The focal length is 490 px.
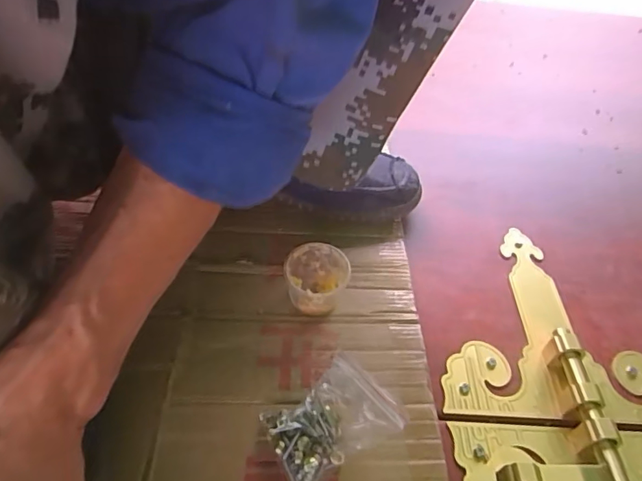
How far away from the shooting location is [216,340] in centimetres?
39.6

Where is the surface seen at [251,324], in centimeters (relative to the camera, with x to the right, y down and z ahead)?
(-5.7, 6.6, 40.6)

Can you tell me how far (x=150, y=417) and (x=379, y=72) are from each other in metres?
0.293

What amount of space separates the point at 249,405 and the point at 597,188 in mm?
466

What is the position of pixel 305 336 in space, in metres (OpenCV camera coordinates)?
(-0.012, 0.076, 0.404)

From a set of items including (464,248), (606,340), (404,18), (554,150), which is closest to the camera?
(404,18)

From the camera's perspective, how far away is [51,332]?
21.4 cm

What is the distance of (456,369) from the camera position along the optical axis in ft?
1.322

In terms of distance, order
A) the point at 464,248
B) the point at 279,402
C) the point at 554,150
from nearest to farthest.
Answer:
1. the point at 279,402
2. the point at 464,248
3. the point at 554,150

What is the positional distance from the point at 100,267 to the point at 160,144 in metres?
0.062

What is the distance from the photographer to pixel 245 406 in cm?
36.4

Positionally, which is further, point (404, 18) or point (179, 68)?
point (404, 18)

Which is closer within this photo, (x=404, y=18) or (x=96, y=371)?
(x=96, y=371)

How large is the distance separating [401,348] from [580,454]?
143 millimetres

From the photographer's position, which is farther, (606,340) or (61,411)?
(606,340)

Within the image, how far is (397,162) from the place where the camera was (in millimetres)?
496

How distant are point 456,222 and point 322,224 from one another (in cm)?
14.6

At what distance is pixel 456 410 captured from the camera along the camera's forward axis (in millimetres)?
382

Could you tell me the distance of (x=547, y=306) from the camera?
0.451 meters

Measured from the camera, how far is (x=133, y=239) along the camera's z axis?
0.760 ft

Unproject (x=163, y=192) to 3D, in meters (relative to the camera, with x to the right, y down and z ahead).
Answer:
(-0.076, -0.024, 0.236)

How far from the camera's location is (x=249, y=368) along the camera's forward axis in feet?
1.256

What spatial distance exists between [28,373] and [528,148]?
1.914 feet
